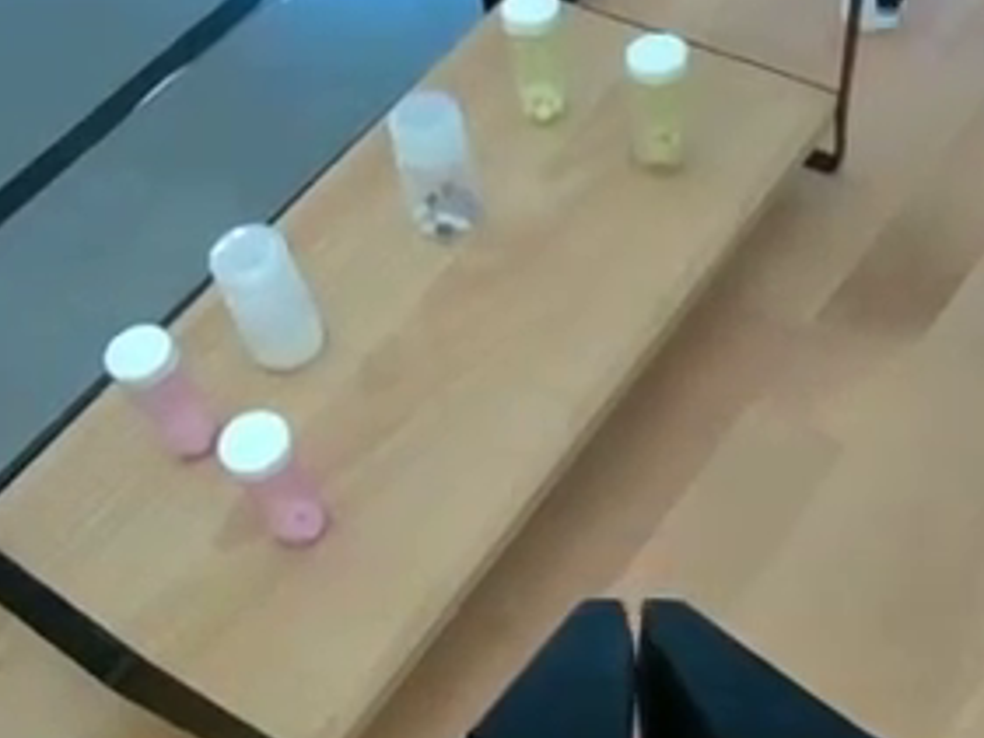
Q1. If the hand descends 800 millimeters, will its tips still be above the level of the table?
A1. no

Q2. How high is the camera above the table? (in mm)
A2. 435

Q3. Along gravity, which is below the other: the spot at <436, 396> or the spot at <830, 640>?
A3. spot at <830, 640>

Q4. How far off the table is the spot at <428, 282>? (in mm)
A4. 45

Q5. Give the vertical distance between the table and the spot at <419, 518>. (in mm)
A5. 44

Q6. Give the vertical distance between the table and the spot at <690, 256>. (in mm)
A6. 45

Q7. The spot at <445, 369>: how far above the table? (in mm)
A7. 44

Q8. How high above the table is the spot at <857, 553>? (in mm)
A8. 0

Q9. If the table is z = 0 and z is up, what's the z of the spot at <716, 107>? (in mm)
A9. 47

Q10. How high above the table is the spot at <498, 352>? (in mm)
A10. 45

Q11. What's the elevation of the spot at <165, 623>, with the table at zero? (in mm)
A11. 44

